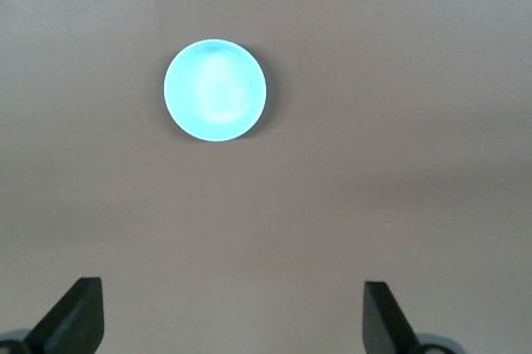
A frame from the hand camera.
Width of the light blue bowl please. (in centimetres) Leave out the unit.
12.2
What's the range from the camera to the light blue bowl in centimetres? Leave out the unit.
56.4
